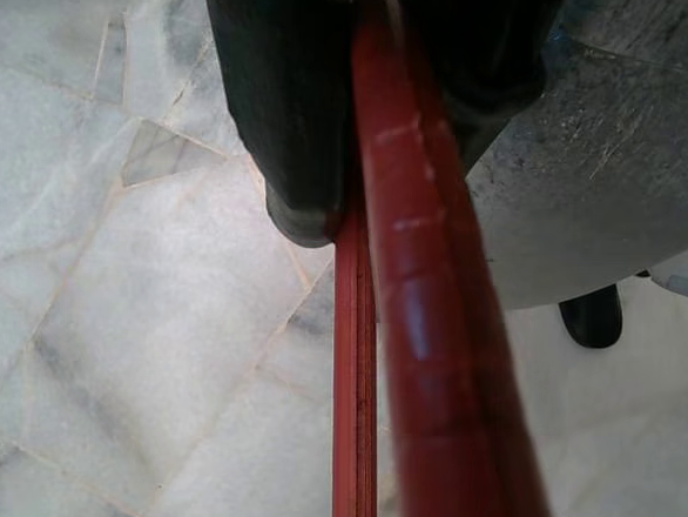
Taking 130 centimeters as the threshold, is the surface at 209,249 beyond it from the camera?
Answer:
No
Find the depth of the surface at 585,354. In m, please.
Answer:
0.567 meters
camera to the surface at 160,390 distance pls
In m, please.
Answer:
0.583 meters
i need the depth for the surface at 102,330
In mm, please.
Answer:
597 millimeters
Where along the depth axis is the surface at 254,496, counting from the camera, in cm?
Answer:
55.4 centimeters
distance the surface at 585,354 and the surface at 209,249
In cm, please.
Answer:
48.6 centimeters
